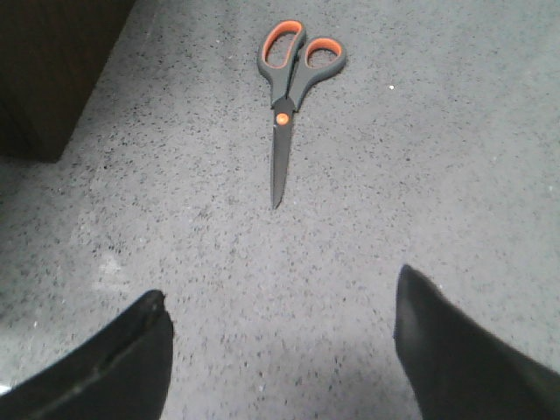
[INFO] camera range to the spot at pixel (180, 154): 33.1 cm
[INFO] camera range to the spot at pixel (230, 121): 35.3 cm
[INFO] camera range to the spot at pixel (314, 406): 24.9 cm
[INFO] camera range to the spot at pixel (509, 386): 6.8 cm
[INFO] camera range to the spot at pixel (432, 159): 35.0 cm
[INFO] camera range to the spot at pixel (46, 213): 29.6 cm
